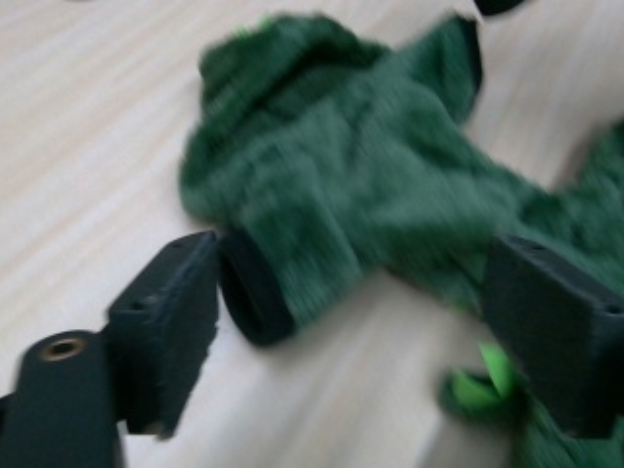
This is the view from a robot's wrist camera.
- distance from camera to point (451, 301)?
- Maybe 18.9 cm.
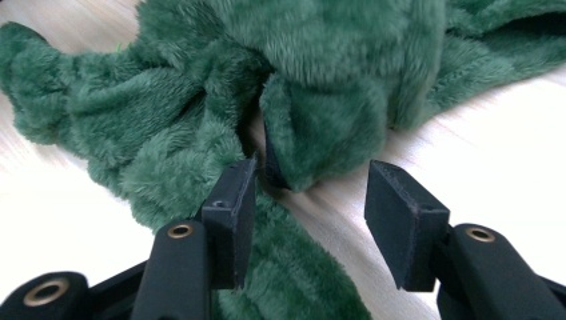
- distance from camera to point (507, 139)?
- Maybe 13.5 cm.
